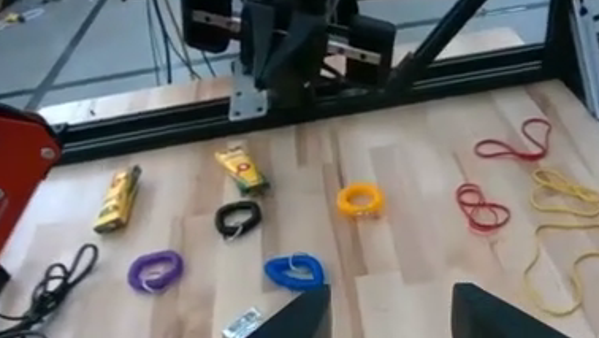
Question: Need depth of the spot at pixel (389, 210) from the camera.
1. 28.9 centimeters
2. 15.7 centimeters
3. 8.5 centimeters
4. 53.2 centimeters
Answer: 4

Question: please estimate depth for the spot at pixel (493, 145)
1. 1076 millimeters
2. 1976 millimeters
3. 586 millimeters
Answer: 3

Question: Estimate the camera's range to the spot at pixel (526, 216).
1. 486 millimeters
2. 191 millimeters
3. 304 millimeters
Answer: 1

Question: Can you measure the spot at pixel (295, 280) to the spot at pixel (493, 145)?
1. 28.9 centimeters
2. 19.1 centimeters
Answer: 1

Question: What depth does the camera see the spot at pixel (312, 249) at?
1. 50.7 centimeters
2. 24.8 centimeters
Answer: 1

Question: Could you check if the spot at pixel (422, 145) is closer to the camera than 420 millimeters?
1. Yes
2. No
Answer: 2

